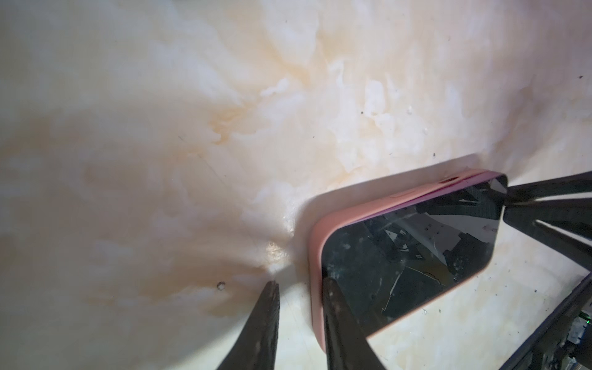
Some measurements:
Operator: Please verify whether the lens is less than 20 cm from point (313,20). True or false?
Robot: true
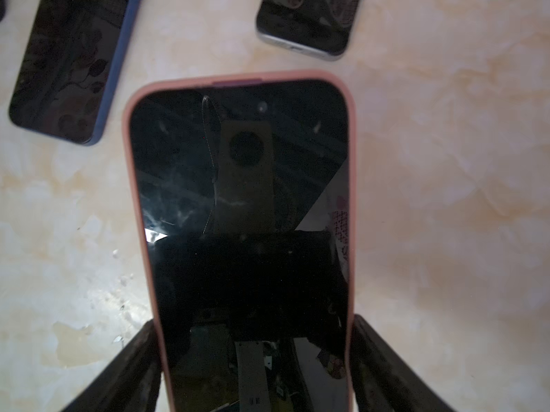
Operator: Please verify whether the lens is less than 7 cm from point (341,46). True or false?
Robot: false
